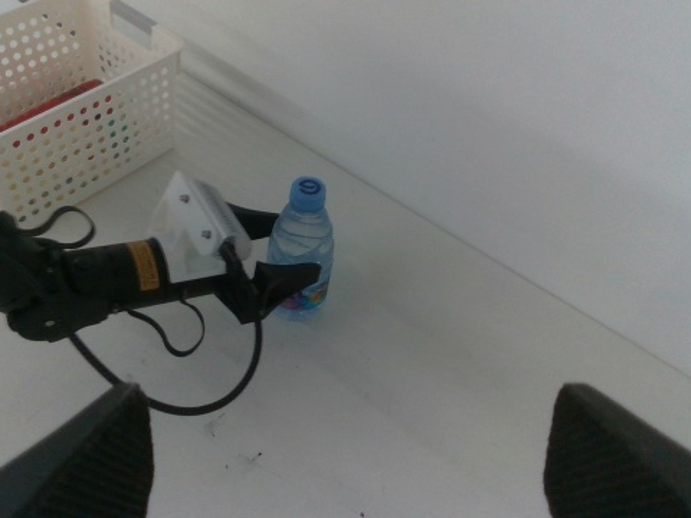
Q1. Looking at this photo, what's the depth of the point at (x=170, y=474)? No need to be exact.
A1. 56 cm

Q2. Can you tell me whether the point at (x=386, y=233) or the point at (x=544, y=36) is closer to the camera?
A2. the point at (x=544, y=36)

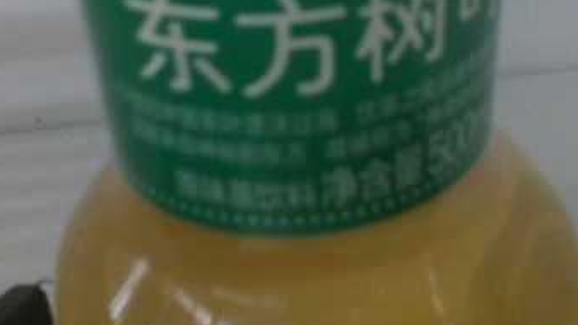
Q3. Looking at this photo, what's the depth of the tea bottle near (x=315, y=171)? No need to be exact.
A3. 32 cm

Q4. Can you tell me whether the point at (x=19, y=293) or the point at (x=522, y=219) is closer to the camera?
A4. the point at (x=19, y=293)

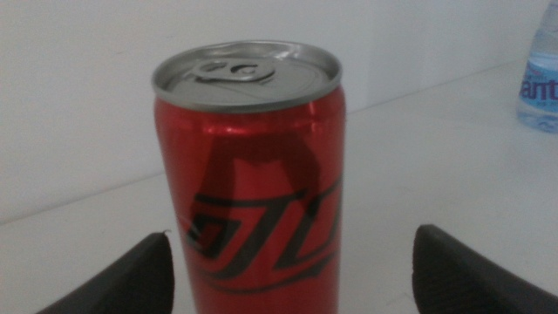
Q5. Looking at this photo, what's the depth of the point at (x=143, y=242)? No need to be exact.
A5. 11 cm

Q6. Can you tell me whether the point at (x=438, y=48) or the can near (x=253, y=174) is closer to the camera?
A6. the can near (x=253, y=174)

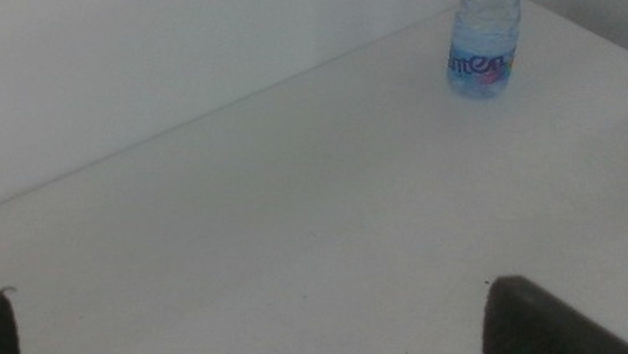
Q7. Looking at this photo, what's the depth of the point at (x=292, y=117)? No need to be exact.
A7. 80 cm

Q8. Can you tell me whether the point at (x=219, y=349) or the point at (x=271, y=48) is closer to the camera?
A8. the point at (x=219, y=349)

